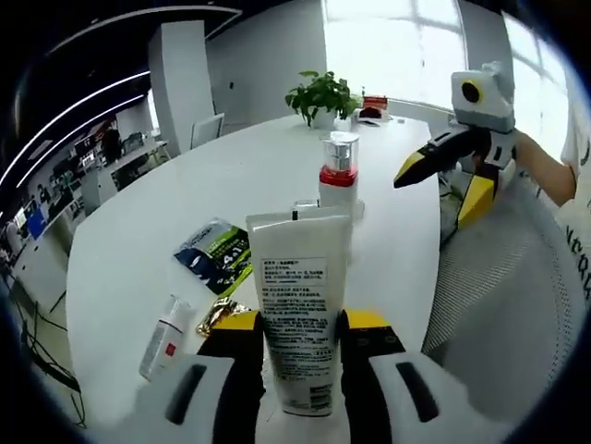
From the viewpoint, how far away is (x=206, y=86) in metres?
2.136

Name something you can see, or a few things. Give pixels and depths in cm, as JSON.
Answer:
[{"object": "white pot", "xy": [323, 119], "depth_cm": 93.9}, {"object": "pump bottle", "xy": [338, 174], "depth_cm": 19.2}, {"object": "flat white plastic tube", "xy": [297, 310], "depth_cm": 9.7}, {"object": "white round table", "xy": [175, 268], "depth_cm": 27.1}]

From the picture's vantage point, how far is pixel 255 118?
2825mm

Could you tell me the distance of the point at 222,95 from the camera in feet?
9.147

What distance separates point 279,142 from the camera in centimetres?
78.5

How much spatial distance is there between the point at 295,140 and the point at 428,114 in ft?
6.377

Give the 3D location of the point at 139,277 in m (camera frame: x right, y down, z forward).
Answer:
(-0.290, 0.103, 0.252)

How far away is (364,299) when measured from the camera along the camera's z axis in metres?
0.215

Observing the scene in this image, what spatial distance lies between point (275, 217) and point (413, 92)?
8.192ft

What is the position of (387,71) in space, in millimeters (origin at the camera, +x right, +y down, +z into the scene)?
(1026, -1750, 1613)

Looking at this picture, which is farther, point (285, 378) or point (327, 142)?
point (327, 142)

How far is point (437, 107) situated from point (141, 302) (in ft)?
8.821

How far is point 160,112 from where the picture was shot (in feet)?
6.455

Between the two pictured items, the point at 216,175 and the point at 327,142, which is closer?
the point at 327,142

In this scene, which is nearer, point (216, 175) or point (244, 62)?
point (216, 175)

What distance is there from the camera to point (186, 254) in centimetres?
29.3

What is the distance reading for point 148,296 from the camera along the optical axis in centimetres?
22.4

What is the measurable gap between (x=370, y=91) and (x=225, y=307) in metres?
2.555
